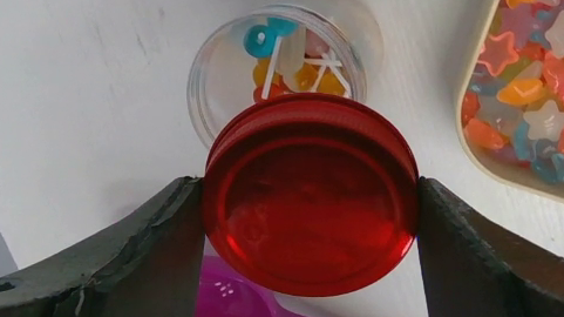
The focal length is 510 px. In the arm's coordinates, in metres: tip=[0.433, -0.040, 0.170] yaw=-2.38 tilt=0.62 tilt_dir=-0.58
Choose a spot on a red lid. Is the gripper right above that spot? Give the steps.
Red lid: at (310, 202)
Going straight down, the gripper lands at: (313, 188)
Error right in the picture: about 0.003 m
Error up in the picture: about 0.003 m
Picture right, in the arm's axes = (cos(yaw), sin(yaw)) = (cos(-2.38), sin(-2.38)) = (-0.724, -0.690)
Picture up, in the arm's axes = (-sin(yaw), cos(yaw)) = (0.690, -0.724)
Move = error right * picture right + error up * picture up = 0.003 * (-0.724, -0.690) + 0.003 * (0.690, -0.724) = (0.000, -0.004) m
Goal = tip + move = (0.433, -0.040) + (0.000, -0.004) = (0.433, -0.044) m
Length of the move = sqrt(0.000^2 + (-0.004)^2) = 0.004 m
Lined up (within 0.02 m)? 0.004 < 0.02, so yes
